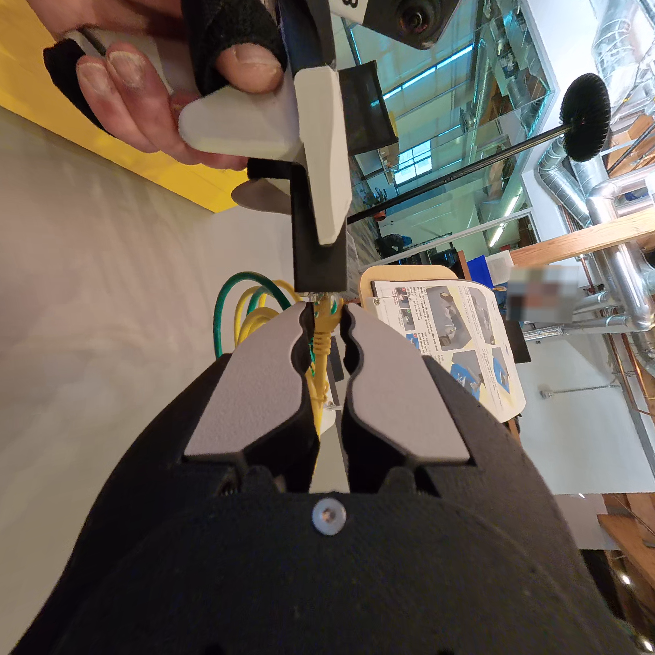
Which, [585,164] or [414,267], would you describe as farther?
[585,164]

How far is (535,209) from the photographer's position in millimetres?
3565

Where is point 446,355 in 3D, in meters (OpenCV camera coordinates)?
(0.216, 0.051, 0.501)

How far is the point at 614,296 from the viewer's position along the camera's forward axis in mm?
2585

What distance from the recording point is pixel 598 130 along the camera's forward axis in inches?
53.74

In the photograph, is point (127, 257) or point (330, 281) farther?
point (127, 257)

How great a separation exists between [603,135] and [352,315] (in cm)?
205.2

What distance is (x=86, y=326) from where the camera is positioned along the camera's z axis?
226 millimetres

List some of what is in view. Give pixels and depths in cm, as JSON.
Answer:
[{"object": "switch", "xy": [319, 262], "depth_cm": 11.6}, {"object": "instruction sheet", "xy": [446, 340], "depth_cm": 51.0}]

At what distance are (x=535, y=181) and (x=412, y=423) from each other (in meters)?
4.830

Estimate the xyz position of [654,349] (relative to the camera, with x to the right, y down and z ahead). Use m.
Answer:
(3.193, 0.218, 2.684)

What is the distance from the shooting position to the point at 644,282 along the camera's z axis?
2357 mm

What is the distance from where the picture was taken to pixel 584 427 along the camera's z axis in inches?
147.49

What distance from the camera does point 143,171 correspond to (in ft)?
0.991

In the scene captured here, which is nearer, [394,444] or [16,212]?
[394,444]

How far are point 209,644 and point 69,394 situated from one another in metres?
0.245

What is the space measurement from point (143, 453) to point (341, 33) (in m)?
5.961

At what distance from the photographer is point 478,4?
13.600 ft
